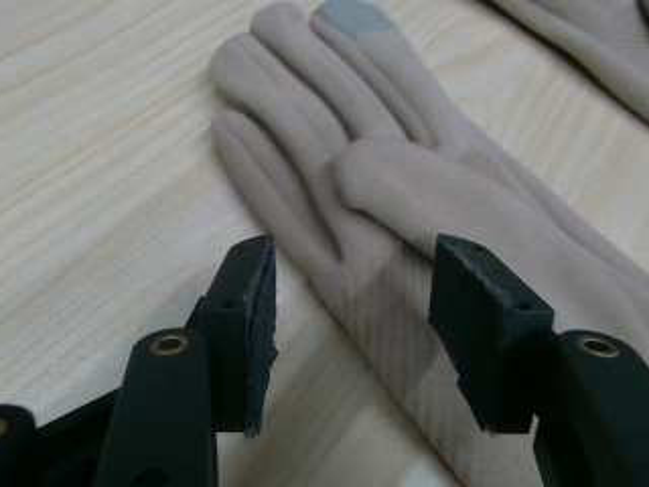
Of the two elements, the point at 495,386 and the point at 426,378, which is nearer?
the point at 495,386

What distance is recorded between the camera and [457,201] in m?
0.123

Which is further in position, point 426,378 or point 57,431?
point 426,378

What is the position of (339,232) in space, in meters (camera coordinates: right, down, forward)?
(0.004, -0.003, 0.116)

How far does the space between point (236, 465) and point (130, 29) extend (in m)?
0.155

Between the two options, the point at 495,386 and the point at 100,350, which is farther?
the point at 100,350

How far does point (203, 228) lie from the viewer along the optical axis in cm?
13.2

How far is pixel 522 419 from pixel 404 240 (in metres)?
0.053

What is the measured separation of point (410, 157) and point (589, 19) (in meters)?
0.148

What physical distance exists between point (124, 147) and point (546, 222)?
0.132 metres

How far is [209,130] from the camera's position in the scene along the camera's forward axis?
0.148 metres

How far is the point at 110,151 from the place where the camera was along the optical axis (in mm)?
139

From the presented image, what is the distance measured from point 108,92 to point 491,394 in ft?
0.487

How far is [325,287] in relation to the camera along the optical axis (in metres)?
0.115

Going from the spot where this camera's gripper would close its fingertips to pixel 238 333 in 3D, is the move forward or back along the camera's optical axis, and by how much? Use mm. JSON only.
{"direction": "back", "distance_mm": 43}

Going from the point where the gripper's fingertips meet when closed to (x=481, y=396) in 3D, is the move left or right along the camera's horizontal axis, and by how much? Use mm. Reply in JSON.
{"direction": "right", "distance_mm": 20}

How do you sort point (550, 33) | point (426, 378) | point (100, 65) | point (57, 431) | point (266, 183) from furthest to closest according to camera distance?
point (550, 33) → point (100, 65) → point (266, 183) → point (426, 378) → point (57, 431)

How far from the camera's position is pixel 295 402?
0.115 metres

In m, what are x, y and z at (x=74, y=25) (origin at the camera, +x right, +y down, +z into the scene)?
(-0.093, -0.081, 0.160)

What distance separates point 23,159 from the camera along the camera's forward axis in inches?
5.26

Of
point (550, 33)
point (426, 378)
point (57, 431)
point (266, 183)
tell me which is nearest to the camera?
point (57, 431)

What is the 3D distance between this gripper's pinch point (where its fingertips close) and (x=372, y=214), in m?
0.016

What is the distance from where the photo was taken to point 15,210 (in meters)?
0.126

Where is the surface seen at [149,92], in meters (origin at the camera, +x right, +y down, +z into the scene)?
(-0.061, -0.053, 0.151)

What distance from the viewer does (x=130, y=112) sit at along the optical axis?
0.482ft

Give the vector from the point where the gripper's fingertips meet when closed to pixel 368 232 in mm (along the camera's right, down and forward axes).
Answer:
(4, -10, 2)

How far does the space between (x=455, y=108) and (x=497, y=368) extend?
0.115 metres
